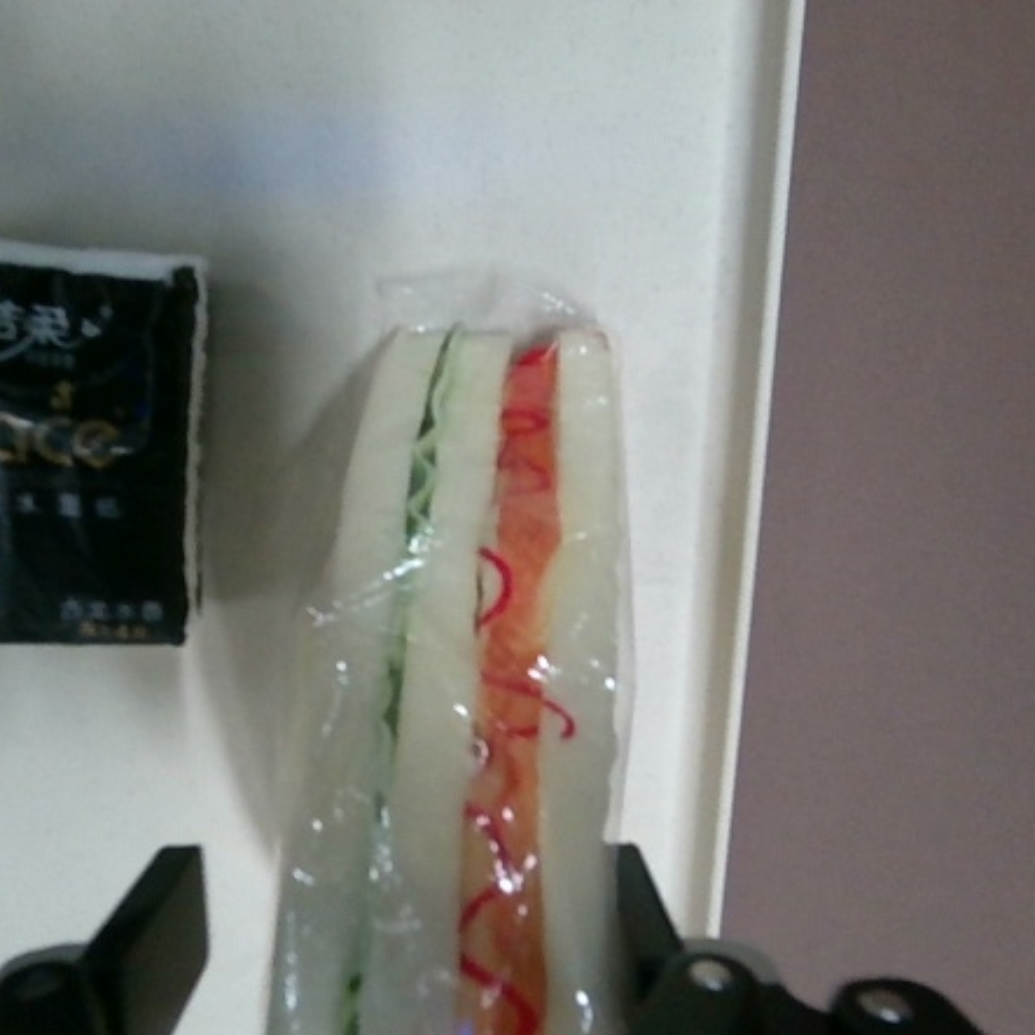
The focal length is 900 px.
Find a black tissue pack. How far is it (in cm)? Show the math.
Location: (36, 447)
Edges: (30, 641), (36, 248)
Span in pixels = √((36 − 30)² + (641 − 248)²) = 393 px
Physical span ≈ 7.0 cm
Depth = focal length × physical span / span in pixels = 900 × 7.0 / 393 = 16.0 cm
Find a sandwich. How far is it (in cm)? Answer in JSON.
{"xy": [466, 748], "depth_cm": 13.5}
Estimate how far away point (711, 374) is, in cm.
20.4
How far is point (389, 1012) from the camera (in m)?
0.123
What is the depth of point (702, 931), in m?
0.244
